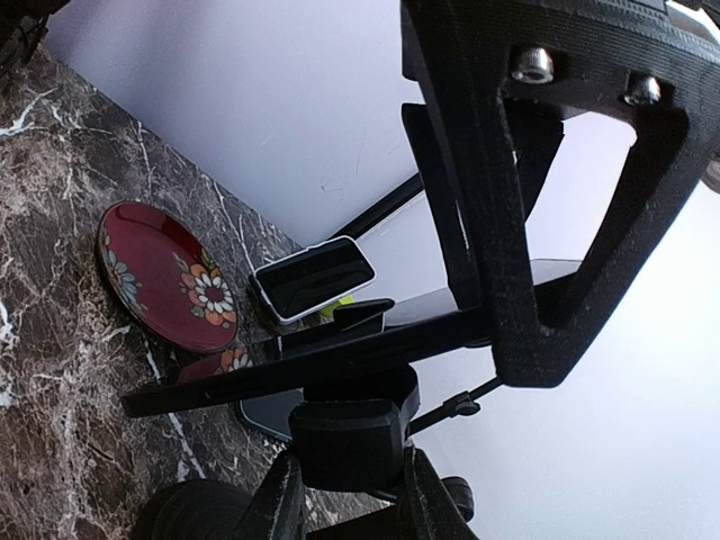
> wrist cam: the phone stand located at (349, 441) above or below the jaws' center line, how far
0.7 inches up.
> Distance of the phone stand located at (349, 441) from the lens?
~3.1 inches.
